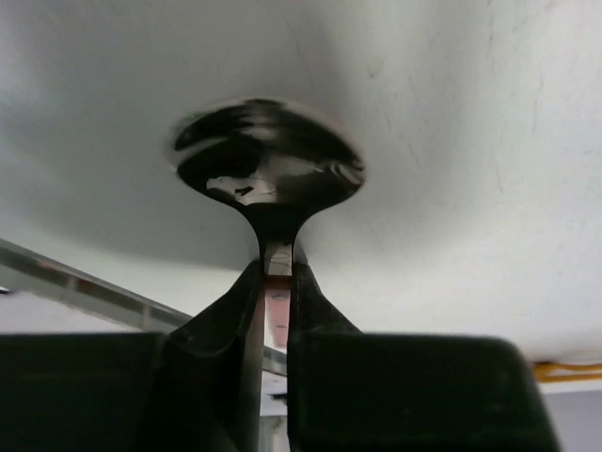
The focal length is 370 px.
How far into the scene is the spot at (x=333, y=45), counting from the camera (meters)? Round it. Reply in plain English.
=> The estimated depth of the spot at (x=333, y=45) from the camera is 0.07 meters.
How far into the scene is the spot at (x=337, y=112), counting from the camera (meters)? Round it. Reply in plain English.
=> The estimated depth of the spot at (x=337, y=112) from the camera is 0.08 meters.
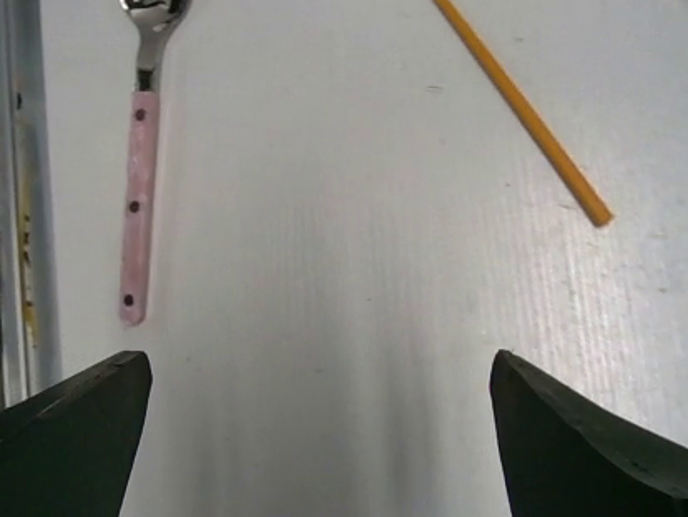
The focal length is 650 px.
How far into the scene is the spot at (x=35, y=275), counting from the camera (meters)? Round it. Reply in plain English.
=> The estimated depth of the spot at (x=35, y=275) from the camera is 0.34 meters.
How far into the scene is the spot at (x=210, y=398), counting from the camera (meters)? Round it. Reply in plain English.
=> The estimated depth of the spot at (x=210, y=398) from the camera is 0.31 meters.
